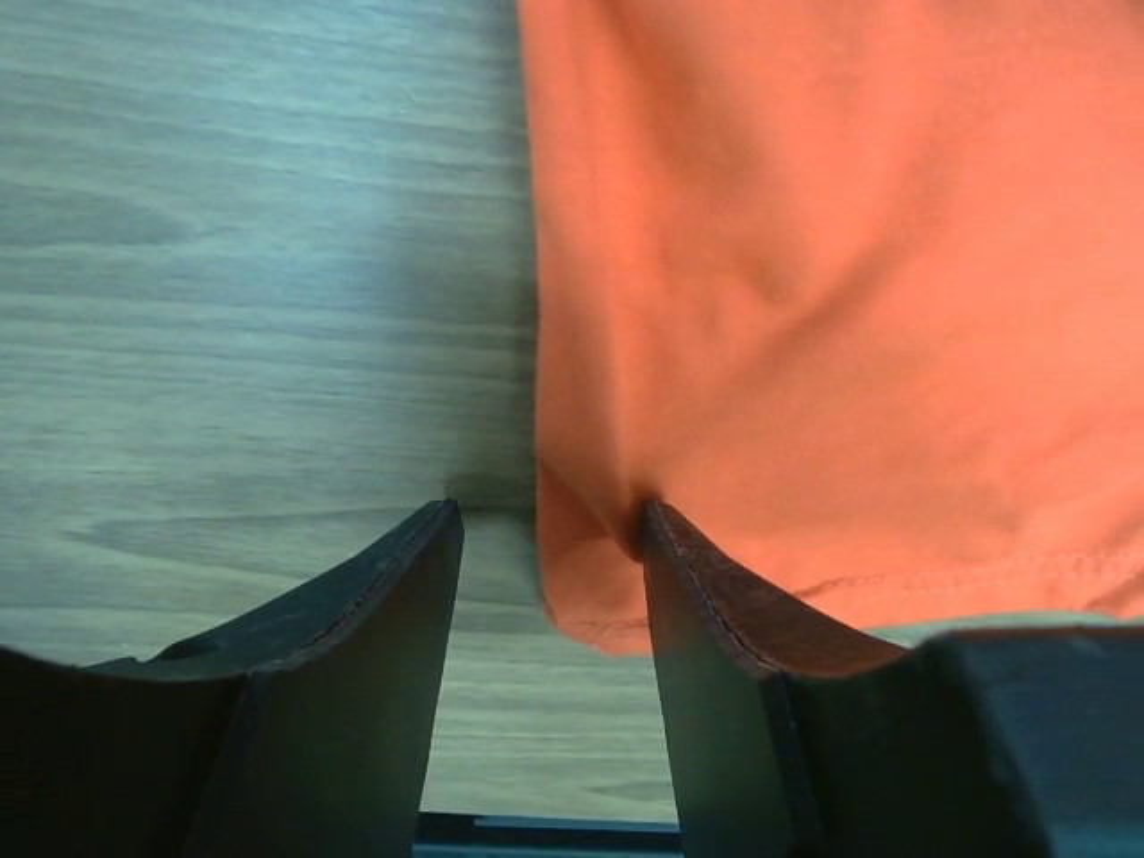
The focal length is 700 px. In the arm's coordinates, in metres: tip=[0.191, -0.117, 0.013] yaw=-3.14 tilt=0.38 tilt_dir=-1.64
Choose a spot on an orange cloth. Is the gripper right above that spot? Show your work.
Orange cloth: at (841, 227)
Spot straight below the gripper: (549, 507)
Offset right in the image ≈ 0.052 m
Offset up in the image ≈ 0.060 m
Image right, in the arm's axes = (cos(yaw), sin(yaw)) = (cos(-3.14), sin(-3.14)) = (-1.000, -0.002)
Image up, in the arm's axes = (-sin(yaw), cos(yaw)) = (0.002, -1.000)
Move = offset right * image right + offset up * image up = 0.052 * (-1.000, -0.002) + 0.060 * (0.002, -1.000) = (-0.052, -0.060) m
New position = tip + move = (0.191, -0.117) + (-0.052, -0.060) = (0.139, -0.177) m
Distance to move = sqrt((-0.052)^2 + (-0.060)^2) = 0.079 m
Lined up (within 0.02 m)? 0.079 >= 0.02, so no
